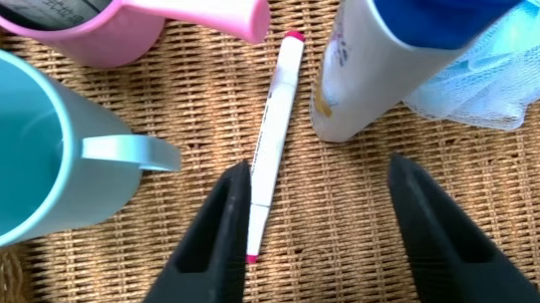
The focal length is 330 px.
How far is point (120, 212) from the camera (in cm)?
21.3
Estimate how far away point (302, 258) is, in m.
0.22
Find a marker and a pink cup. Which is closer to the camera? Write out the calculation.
Marker: at (270, 140), depth ≈ 21.8 cm
Pink cup: at (118, 24), depth ≈ 17.5 cm
Comparison: 17.5 < 21.8
Closer: pink cup
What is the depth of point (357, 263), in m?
0.22
